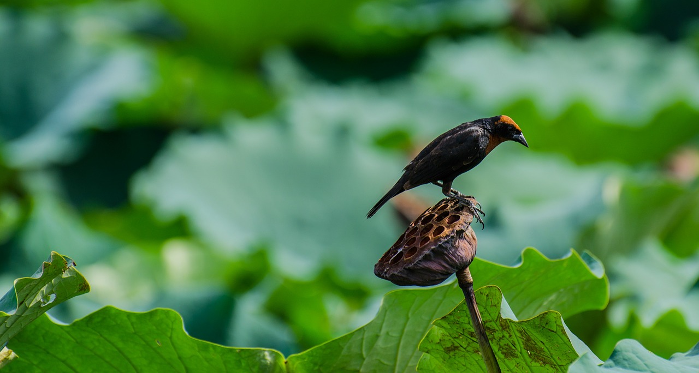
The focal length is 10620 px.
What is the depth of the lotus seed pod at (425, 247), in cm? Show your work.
Endpoints: (468, 206), (397, 285)
True span ≈ 8.7 cm
Apparent span = √((468 − 397)² + (285 − 206)²) = 106 px
Depth = focal length × true span / apparent span = 10620 × 8.7 / 106 = 871.6 cm
